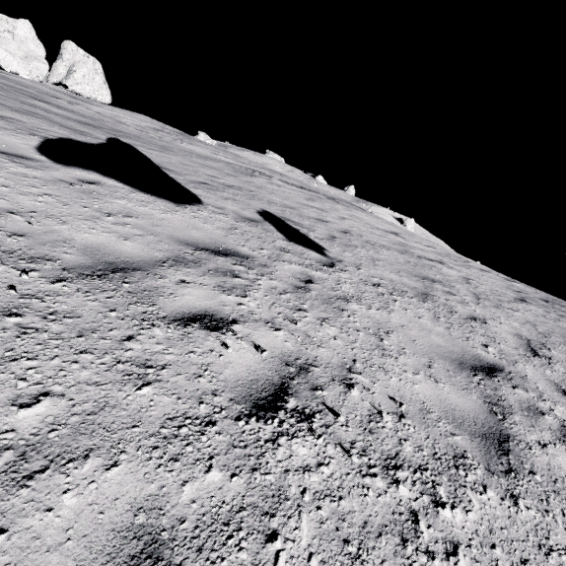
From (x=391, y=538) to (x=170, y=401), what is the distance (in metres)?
1.56

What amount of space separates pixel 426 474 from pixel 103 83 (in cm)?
5925

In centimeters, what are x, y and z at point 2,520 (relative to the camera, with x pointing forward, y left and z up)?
(131, 115, -97)

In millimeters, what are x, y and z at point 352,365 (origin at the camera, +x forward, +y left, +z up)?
(3285, -727, -856)

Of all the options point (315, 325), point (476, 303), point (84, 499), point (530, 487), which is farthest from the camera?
point (476, 303)

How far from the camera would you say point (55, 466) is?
5.07ft

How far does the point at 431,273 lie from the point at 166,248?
7.55 metres

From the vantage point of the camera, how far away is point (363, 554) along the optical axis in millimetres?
1675

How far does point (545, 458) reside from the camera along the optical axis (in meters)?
3.01

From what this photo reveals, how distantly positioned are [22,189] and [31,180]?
0.48m

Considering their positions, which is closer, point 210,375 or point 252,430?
point 252,430

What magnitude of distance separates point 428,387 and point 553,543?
57.3 inches

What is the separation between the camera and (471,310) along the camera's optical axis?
6.97 m

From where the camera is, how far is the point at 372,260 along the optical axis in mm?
7905

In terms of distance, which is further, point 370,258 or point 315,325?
point 370,258

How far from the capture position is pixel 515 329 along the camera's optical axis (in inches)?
266

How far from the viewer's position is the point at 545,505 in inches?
96.7

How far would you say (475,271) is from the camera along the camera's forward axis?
12.6m

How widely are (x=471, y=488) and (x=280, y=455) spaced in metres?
1.52

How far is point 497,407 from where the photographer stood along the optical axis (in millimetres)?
3541

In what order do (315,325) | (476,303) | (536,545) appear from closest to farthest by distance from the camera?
(536,545)
(315,325)
(476,303)

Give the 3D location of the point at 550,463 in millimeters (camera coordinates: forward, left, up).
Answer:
(2953, -2524, -1703)

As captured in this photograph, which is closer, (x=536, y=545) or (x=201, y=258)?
(x=536, y=545)
